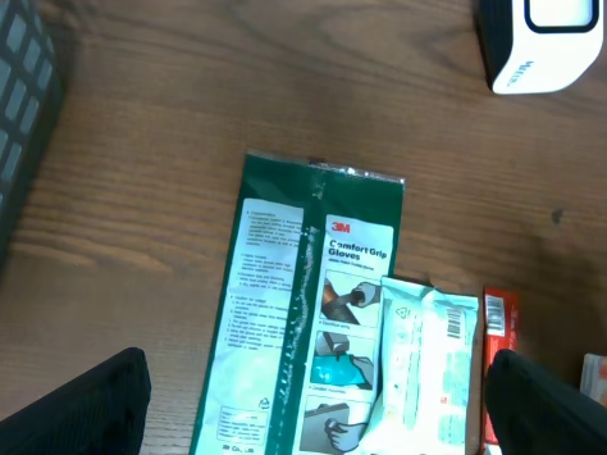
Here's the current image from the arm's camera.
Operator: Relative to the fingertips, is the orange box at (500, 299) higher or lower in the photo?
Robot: higher
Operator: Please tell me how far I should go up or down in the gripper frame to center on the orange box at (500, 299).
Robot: down: 14 centimetres
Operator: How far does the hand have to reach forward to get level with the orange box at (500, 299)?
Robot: 22 centimetres
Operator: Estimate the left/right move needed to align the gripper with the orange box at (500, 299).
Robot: right: 16 centimetres
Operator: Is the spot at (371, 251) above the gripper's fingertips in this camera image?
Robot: yes
